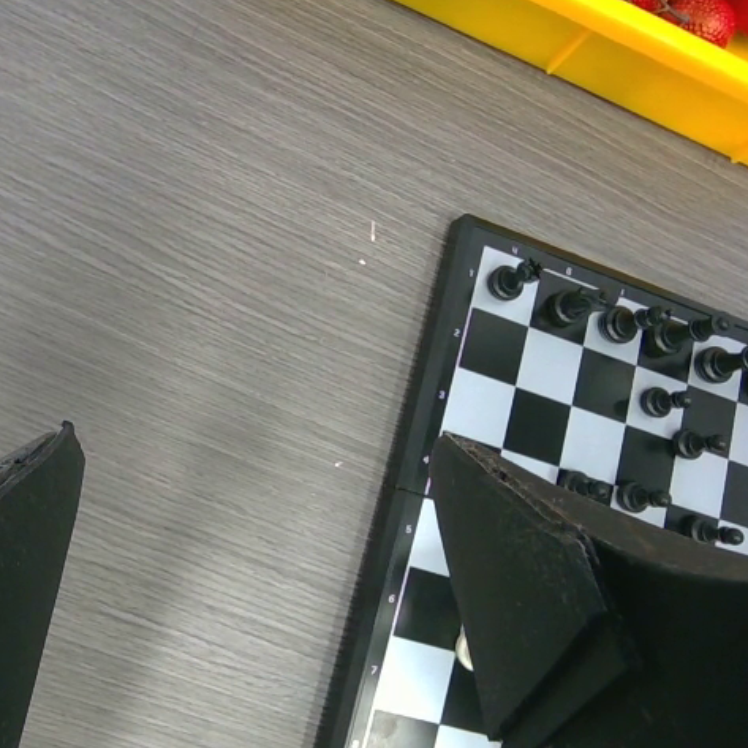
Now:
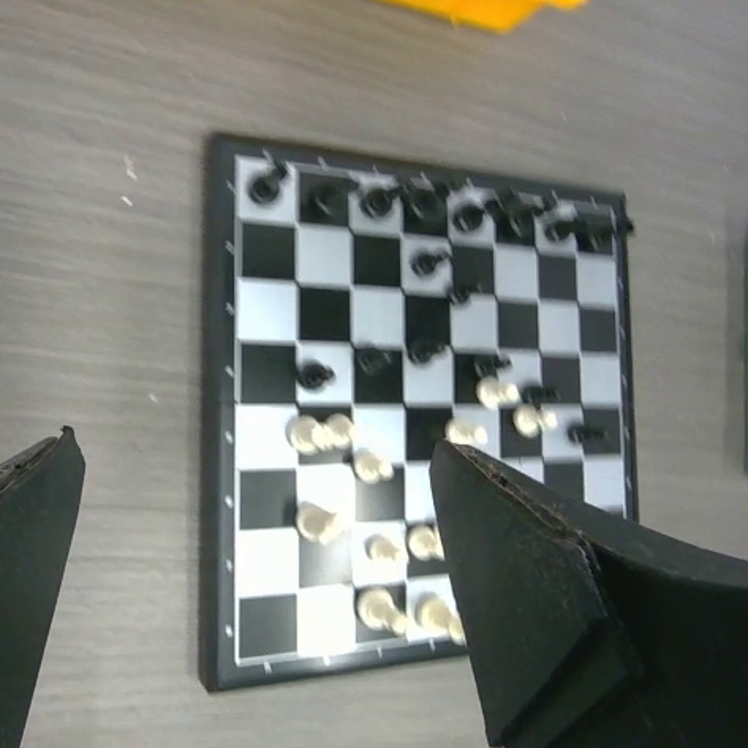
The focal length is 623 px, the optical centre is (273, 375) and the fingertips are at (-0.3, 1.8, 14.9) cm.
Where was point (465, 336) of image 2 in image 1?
[686, 491]
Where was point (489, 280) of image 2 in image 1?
[726, 439]
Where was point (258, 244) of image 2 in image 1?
[485, 337]
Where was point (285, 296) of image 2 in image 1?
[501, 397]
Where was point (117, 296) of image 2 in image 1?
[329, 351]
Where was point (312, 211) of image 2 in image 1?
[548, 318]
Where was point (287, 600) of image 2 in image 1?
[426, 728]
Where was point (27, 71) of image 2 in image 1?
[302, 121]
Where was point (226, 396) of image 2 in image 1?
[417, 486]
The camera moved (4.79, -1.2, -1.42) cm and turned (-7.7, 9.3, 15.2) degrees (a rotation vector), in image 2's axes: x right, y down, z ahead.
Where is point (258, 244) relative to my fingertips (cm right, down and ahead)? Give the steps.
Same point in image 1: (485, 337)
Lens distortion: small
Corrected for the turn = (485, 337) rotated by (7.7, -9.3, -15.2) degrees = (354, 215)
Shift in x = 354 - 258 = 96 px
Pixels from centre = 354 - 273 = 81 px
Depth = (focal length * move right - pixels from centre * move ahead) / shift = (623 * 4.79 - 81 * (-1.42)) / 96 = (2984.17 - (-115.02)) / 96 = 3099.19 / 96 = 32.3 cm
Right of the camera = (x - centre x) * depth / focal length = (258 - 273) * 32.3 / 623 = -0.8 cm
Down from the camera = (y - centre y) * depth / focal length = (244 - 375) * 32.3 / 623 = -6.8 cm
Offset = (right, down, depth) - fingertips = (-0.8, -6.8, 32.3) - (-0.3, 1.8, 14.9) = (-0.5, -8.6, 17.4) cm
Between the fingers? no
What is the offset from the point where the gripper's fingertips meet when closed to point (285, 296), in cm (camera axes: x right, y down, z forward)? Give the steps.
Same point in image 1: (501, 397)
Lens distortion: small
Corrected for the turn = (501, 397) rotated by (7.7, -9.3, -15.2) degrees = (382, 269)
Shift in x = 382 - 285 = 97 px
Pixels from centre = 382 - 273 = 109 px
Depth = (focal length * move right - pixels from centre * move ahead) / shift = (623 * 4.79 - 109 * (-1.42)) / 97 = (2984.17 - (-154.78)) / 97 = 3138.95 / 97 = 32.4 cm
Right of the camera = (x - centre x) * depth / focal length = (285 - 273) * 32.4 / 623 = 0.6 cm
Down from the camera = (y - centre y) * depth / focal length = (296 - 375) * 32.4 / 623 = -4.1 cm
Offset = (right, down, depth) - fingertips = (0.6, -4.1, 32.4) - (-0.3, 1.8, 14.9) = (0.9, -5.9, 17.5) cm
Between the fingers? no
